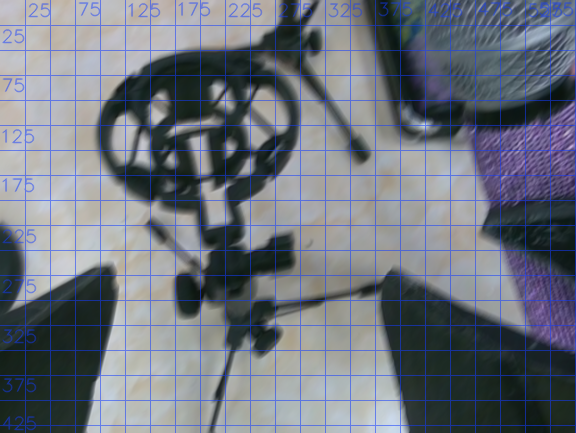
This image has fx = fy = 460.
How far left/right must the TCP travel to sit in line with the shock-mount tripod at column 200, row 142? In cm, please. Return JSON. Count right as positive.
{"right_cm": -2.0}

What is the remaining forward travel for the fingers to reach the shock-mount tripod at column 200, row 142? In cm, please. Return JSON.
{"answer_cm": 8.3}

